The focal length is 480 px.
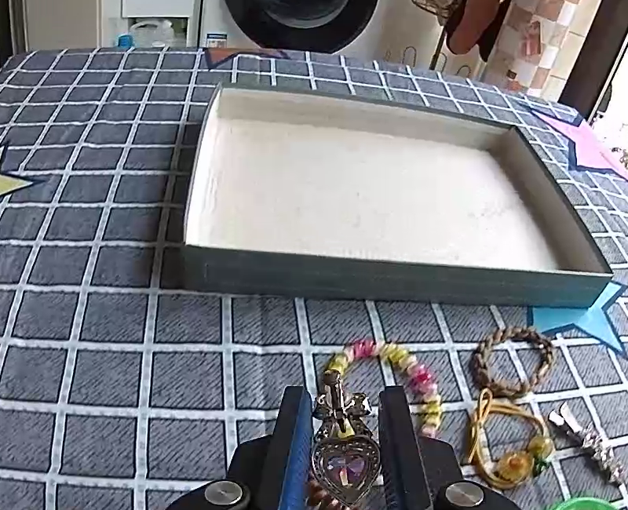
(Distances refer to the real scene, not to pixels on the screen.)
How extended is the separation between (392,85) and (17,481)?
20.92 inches

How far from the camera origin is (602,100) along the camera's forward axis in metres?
1.216

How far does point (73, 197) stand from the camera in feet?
1.069

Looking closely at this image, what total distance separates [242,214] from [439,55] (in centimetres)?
136.6

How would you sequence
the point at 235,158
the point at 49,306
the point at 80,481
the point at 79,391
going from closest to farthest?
the point at 80,481, the point at 79,391, the point at 49,306, the point at 235,158

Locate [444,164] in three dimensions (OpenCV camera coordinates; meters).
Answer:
(0.119, -0.084, 0.428)

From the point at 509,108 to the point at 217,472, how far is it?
55.1cm

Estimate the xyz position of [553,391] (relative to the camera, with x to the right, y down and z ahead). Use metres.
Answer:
(0.147, 0.084, 0.266)

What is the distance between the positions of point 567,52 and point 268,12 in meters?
0.907

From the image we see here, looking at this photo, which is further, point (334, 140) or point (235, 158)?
point (334, 140)

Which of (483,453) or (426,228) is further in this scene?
(426,228)

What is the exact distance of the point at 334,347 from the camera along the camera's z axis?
26.8 centimetres

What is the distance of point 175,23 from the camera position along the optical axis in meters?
1.426

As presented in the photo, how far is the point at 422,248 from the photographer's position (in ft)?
1.106

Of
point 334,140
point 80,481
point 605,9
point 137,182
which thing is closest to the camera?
point 80,481

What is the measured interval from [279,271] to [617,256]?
1.033 ft

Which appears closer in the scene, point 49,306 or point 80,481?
point 80,481

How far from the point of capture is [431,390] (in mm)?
249

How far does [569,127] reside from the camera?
580mm

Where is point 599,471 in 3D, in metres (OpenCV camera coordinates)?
(0.165, 0.126, 0.226)

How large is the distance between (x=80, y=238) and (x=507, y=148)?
396mm

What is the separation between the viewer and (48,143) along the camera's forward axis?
370mm

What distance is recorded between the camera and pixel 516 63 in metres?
1.122
